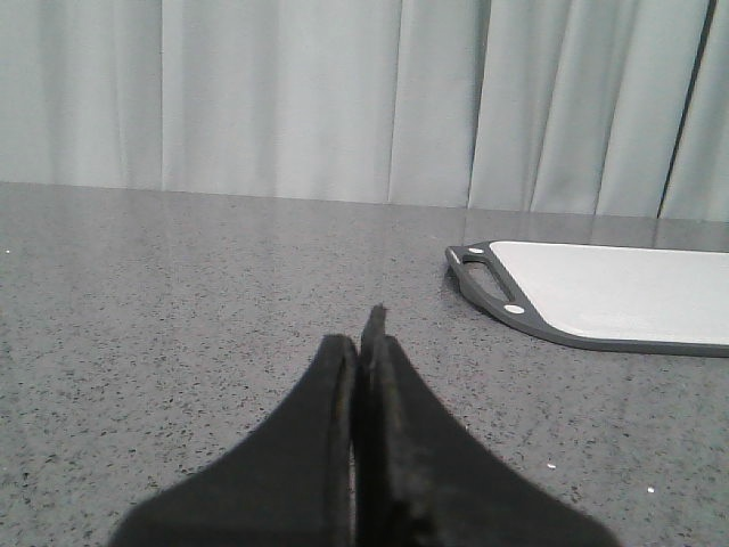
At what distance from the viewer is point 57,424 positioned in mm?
279

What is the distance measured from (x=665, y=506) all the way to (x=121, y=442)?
0.822 ft

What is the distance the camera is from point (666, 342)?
39.6 centimetres

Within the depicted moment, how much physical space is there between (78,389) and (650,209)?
78.3 centimetres

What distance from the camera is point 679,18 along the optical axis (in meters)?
0.738

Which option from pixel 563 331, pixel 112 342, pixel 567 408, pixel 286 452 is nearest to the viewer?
pixel 286 452

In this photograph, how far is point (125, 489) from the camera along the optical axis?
9.45 inches

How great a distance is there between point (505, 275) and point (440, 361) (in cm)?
18.4

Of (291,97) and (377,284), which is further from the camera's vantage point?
(291,97)

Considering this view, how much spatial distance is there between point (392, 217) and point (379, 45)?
0.225 meters

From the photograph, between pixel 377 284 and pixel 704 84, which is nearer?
pixel 377 284

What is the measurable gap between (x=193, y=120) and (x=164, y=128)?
40 millimetres

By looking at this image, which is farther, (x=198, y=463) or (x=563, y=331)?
(x=563, y=331)

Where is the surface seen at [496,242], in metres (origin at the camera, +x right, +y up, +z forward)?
(0.147, 0.007, 0.628)

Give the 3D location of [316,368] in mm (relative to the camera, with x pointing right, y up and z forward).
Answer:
(-9, -22, 104)

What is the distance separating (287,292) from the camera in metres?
0.460

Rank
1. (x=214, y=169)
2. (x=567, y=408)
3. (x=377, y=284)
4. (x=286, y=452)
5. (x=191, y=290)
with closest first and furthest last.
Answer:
(x=286, y=452) → (x=567, y=408) → (x=191, y=290) → (x=377, y=284) → (x=214, y=169)

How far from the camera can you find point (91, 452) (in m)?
0.261

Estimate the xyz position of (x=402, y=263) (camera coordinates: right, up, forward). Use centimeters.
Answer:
(3.6, -1.5, 54.8)

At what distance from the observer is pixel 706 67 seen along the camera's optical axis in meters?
0.759

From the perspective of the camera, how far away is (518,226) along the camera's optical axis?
2.390ft

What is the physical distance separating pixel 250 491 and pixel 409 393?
0.122ft

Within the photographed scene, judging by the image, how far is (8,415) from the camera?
283mm
